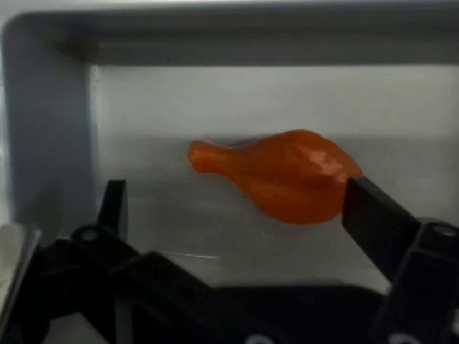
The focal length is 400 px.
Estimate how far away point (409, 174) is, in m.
0.190
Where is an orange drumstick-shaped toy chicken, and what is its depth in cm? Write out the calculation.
Pixel: (290, 170)
Opposite edges: (252, 200), (294, 130)
Apparent span = sqrt((294 - 252)^2 + (200 - 130)^2) = 82 px
Real span ≈ 3.5 cm
Depth = focal length * real span / apparent span = 400 * 3.5 / 82 = 17.1 cm
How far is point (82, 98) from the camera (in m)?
0.208
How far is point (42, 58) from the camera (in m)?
0.176
